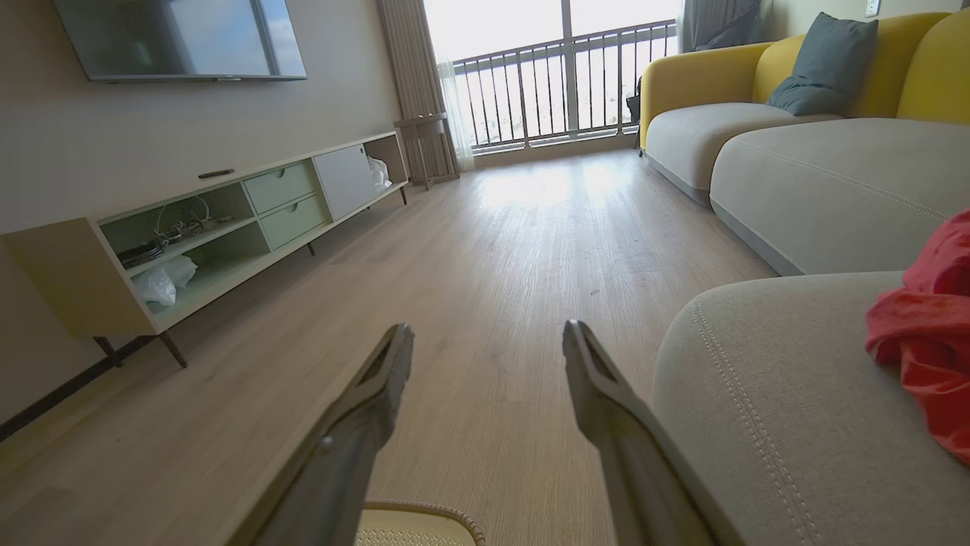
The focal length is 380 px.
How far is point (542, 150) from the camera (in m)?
3.259
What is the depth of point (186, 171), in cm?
145.2
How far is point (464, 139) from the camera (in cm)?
324.0
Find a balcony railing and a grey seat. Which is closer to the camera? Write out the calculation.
Balcony railing: pixel (543, 92), depth: about 319.6 cm
Grey seat: pixel (793, 419), depth: about 27.0 cm
Comparison: 27.0 < 319.6
Closer to the camera: grey seat
